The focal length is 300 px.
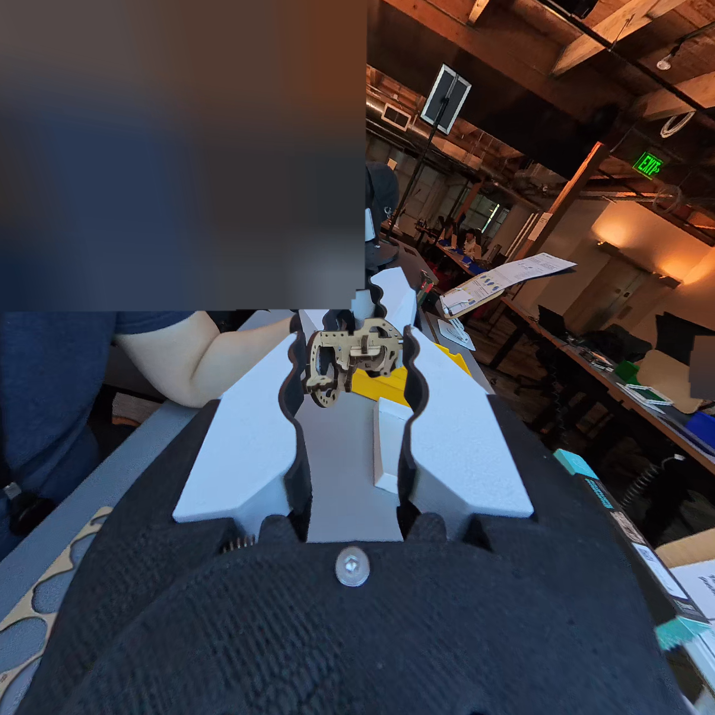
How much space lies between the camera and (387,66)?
396.9 centimetres

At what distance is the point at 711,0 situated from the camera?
2.485 m

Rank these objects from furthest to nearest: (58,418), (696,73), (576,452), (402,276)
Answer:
(696,73), (576,452), (58,418), (402,276)

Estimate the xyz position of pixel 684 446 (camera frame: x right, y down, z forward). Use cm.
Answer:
(143.0, 38.8, 131.1)

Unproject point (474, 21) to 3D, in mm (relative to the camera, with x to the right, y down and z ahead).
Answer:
(1406, -4027, 3590)

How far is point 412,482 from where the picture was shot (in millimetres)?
72

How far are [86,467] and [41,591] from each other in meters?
0.144

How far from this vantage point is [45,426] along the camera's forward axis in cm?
27.6

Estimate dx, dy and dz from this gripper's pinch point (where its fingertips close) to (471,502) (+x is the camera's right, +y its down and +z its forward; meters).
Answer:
(0.026, 0.044, -0.090)

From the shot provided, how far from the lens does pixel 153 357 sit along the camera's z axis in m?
0.370

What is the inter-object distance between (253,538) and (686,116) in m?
5.707

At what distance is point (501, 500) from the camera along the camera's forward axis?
0.064 m

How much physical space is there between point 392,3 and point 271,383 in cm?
561.0

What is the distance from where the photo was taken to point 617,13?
9.625ft

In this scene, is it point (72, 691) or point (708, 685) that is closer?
point (72, 691)

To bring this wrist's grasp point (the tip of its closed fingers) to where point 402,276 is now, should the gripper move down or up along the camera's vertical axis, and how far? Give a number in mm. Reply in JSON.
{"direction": "up", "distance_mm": 45}

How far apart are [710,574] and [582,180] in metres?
5.757

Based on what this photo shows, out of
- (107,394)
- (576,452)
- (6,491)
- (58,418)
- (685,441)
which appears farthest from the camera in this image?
(576,452)

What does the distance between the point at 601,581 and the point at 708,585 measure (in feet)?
1.409

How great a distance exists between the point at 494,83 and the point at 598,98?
4.555 feet

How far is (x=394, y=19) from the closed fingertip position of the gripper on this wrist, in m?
5.541

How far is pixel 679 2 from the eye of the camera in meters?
2.269

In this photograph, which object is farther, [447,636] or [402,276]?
[402,276]

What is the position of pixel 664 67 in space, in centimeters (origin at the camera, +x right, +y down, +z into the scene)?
(307.5, -290.0, 300.1)

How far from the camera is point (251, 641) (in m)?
0.042

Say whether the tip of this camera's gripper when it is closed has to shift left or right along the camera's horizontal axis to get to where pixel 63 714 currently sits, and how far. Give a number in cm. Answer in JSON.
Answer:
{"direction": "left", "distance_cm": 3.4}

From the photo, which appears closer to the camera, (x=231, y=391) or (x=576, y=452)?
(x=231, y=391)
